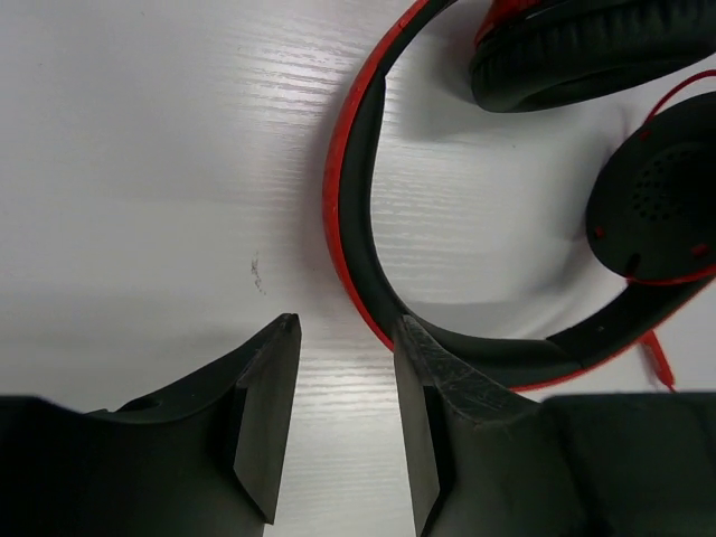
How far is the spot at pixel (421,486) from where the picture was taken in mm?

86

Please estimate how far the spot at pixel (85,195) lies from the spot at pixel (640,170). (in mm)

230

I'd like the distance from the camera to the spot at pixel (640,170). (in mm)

193

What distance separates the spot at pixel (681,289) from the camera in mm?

191

